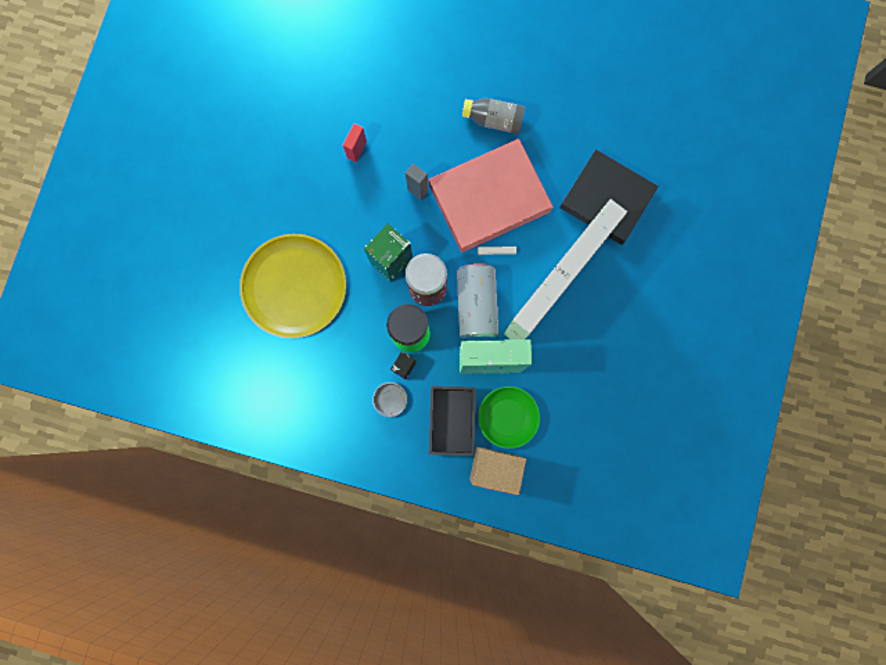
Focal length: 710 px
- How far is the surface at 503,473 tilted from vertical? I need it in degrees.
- 90 degrees
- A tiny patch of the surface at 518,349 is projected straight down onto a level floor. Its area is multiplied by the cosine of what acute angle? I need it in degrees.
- 0 degrees
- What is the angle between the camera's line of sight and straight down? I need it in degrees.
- 7 degrees
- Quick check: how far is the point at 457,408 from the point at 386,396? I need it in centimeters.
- 12.3 cm
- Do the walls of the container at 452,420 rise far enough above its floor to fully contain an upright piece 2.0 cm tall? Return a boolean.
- true
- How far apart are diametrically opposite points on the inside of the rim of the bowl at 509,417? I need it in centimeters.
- 9.9 cm
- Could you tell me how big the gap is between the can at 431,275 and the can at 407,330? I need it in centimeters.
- 2.0 cm
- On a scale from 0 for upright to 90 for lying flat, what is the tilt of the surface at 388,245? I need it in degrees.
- 90 degrees
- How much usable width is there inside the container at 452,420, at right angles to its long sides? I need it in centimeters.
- 6.5 cm
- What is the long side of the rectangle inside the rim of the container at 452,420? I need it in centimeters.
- 10.3 cm
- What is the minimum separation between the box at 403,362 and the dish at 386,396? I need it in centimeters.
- 1.4 cm
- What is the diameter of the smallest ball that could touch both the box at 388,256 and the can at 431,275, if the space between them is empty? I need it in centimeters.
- 2.1 cm
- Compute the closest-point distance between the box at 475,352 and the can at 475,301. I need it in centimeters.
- 2.0 cm
